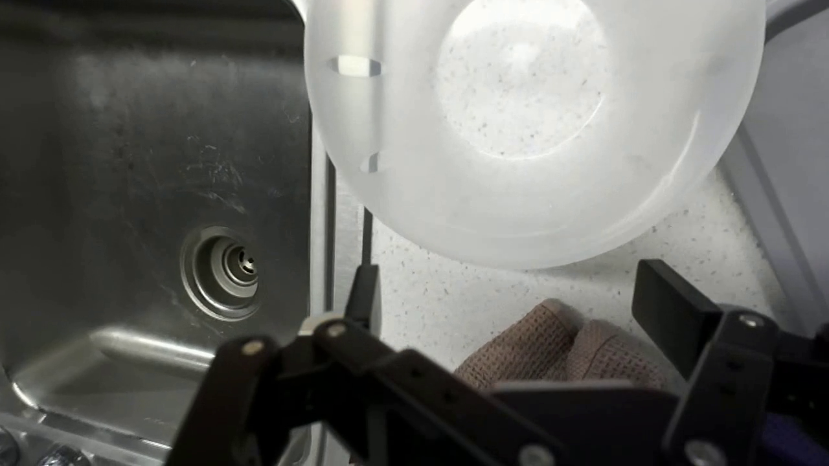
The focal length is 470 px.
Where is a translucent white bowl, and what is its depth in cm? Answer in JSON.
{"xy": [528, 118], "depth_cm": 29.9}
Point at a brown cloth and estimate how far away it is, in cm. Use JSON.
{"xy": [545, 350], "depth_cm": 30.4}
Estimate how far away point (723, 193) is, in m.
0.280
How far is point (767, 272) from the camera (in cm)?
28.4
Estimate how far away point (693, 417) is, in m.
0.077
